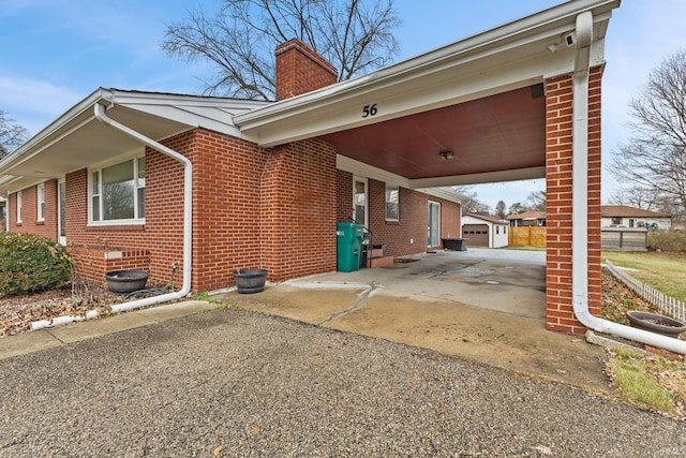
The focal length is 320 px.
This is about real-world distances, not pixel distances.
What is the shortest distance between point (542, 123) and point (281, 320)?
208 inches

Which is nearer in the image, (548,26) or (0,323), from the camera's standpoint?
(548,26)

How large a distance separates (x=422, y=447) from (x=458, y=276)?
581 centimetres

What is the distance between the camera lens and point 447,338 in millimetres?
3107

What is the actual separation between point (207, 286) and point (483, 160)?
7268mm

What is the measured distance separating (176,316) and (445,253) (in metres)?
11.6

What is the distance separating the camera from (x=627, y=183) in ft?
71.5

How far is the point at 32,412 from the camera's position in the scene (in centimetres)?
194

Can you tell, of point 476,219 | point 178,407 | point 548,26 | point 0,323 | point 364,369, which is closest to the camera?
point 178,407

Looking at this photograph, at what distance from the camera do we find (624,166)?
2148cm

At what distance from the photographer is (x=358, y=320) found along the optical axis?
12.2ft

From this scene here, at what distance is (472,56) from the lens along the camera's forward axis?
3387 millimetres

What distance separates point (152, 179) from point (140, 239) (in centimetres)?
122

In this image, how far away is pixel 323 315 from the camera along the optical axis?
154 inches

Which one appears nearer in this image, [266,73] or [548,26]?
[548,26]

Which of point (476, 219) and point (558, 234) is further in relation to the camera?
point (476, 219)

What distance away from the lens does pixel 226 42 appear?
51.0 feet

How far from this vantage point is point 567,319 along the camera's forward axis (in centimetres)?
320

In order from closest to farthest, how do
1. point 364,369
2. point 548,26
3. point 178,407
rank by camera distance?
1. point 178,407
2. point 364,369
3. point 548,26

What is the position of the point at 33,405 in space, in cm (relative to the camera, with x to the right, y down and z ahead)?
(-194, 111, 200)

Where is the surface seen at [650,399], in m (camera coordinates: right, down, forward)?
(1.90, 1.05, 1.97)

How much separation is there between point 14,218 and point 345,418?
18.9 metres

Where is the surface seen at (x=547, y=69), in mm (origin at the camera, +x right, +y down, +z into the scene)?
(2128, -1664, 3326)
